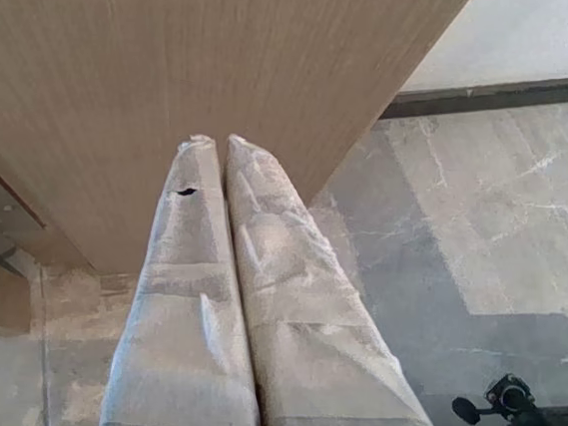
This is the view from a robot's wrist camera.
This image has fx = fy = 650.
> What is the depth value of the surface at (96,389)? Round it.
roughly 25 in
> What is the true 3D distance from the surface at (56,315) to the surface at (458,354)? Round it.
roughly 16 in
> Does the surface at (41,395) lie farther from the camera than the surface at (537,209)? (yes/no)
no
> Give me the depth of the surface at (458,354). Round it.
roughly 28 in
